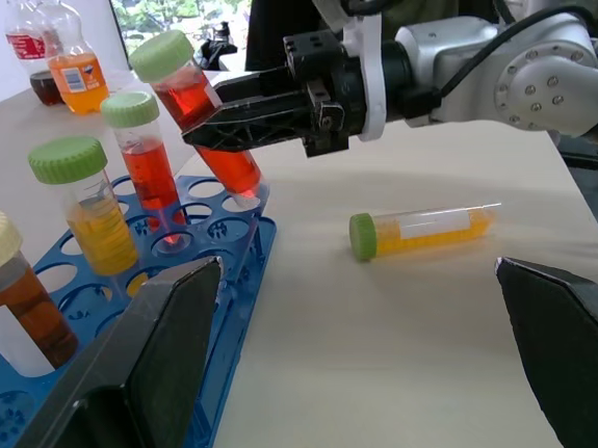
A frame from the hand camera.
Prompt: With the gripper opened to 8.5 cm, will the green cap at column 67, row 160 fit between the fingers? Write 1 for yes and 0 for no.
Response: 1

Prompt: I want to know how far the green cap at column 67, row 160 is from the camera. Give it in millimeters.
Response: 200 mm or so.

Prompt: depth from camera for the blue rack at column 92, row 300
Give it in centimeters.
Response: That's 22.7 cm.

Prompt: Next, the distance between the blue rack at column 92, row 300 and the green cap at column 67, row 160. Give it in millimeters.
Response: Roughly 78 mm in a straight line.

